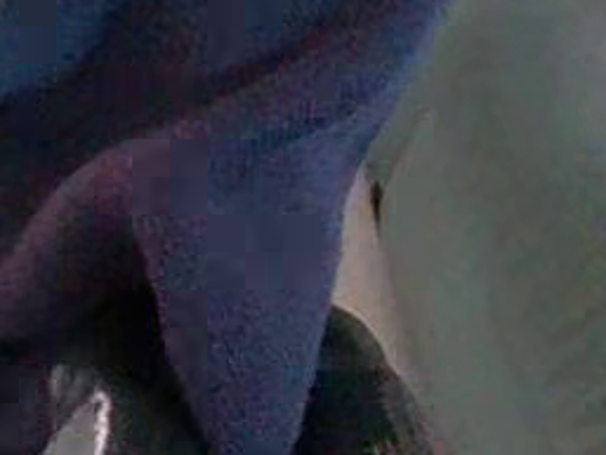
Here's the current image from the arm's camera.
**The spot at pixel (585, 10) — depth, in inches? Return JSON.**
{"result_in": 25.6}

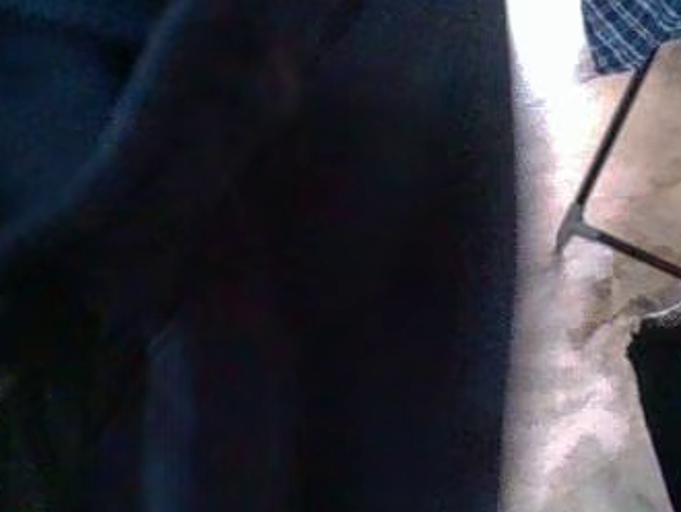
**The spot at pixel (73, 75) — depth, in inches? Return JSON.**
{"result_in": 3.6}

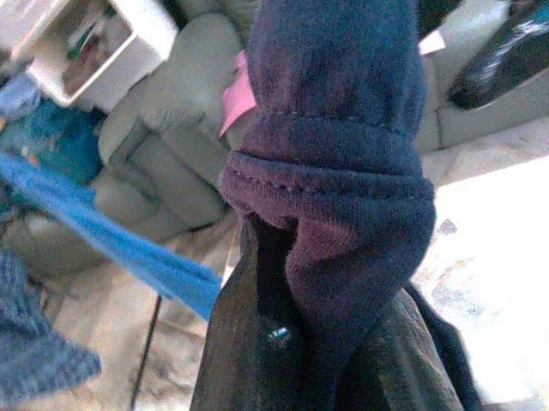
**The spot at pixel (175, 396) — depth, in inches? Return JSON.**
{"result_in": 38.3}

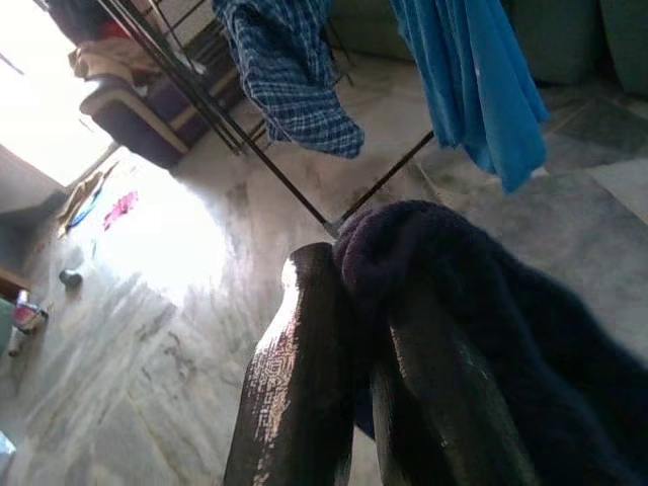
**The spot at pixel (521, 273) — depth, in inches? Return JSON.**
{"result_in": 3.5}

